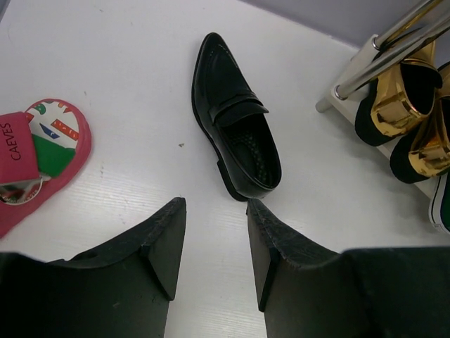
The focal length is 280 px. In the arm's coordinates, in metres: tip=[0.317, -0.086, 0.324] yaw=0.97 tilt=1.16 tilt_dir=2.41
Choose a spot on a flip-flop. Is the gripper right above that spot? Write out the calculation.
Flip-flop: pixel (61, 137)
Where the gripper would land: (169, 230)
Gap right in the image: about -0.163 m
Gap up in the image: about 0.126 m
Image right, in the arm's axes = (cos(yaw), sin(yaw)) = (cos(0.97), sin(0.97)) = (0.565, 0.825)
Image up, in the arm's axes = (-sin(yaw), cos(yaw)) = (-0.825, 0.565)
Move = gap right * image right + gap up * image up = -0.163 * (0.565, 0.825) + 0.126 * (-0.825, 0.565) = (-0.196, -0.063) m
Goal = tip + move = (0.317, -0.086) + (-0.196, -0.063) = (0.121, -0.149) m
Distance to move = sqrt((-0.196)^2 + (-0.063)^2) = 0.206 m
Lined up (within 0.02 m)? 0.206 >= 0.02, so no
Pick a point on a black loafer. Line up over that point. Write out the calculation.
Black loafer: pixel (228, 112)
Where the gripper would land: (169, 230)
Gap right in the image: about 0.074 m
Gap up in the image: about 0.173 m
Image right, in the arm's axes = (cos(yaw), sin(yaw)) = (cos(0.97), sin(0.97)) = (0.565, 0.825)
Image up, in the arm's axes = (-sin(yaw), cos(yaw)) = (-0.825, 0.565)
Move = gap right * image right + gap up * image up = 0.074 * (0.565, 0.825) + 0.173 * (-0.825, 0.565) = (-0.101, 0.159) m
Goal = tip + move = (0.317, -0.086) + (-0.101, 0.159) = (0.216, 0.073) m
Distance to move = sqrt((-0.101)^2 + 0.159^2) = 0.188 m
Lined up to begin with (within 0.02 m)? 0.188 >= 0.02, so no
